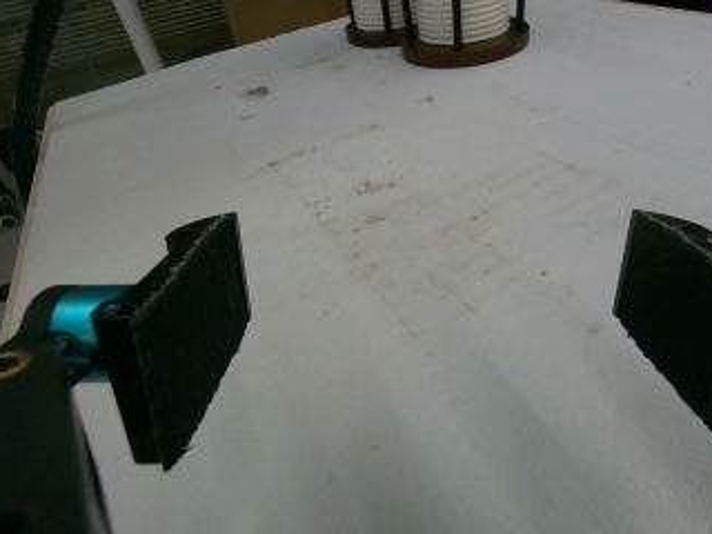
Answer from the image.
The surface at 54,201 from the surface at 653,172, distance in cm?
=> Close to 34.2 cm.
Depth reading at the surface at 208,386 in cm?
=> Roughly 9.3 cm from the viewpoint.
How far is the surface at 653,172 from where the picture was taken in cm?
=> I'd estimate 21.3 cm.
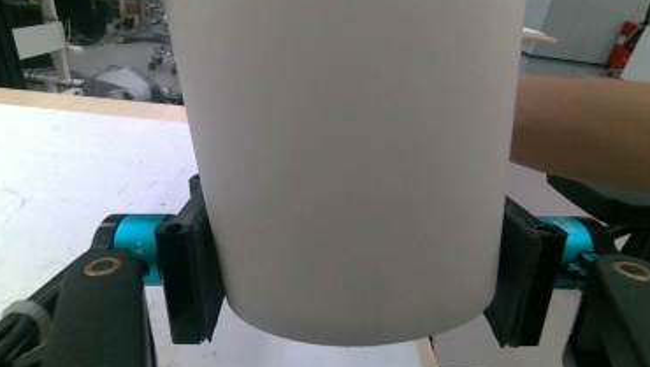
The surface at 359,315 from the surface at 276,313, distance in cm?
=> Close to 1.6 cm.
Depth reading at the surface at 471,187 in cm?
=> Roughly 6.7 cm from the viewpoint.
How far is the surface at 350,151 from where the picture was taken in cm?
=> I'd estimate 6.0 cm.
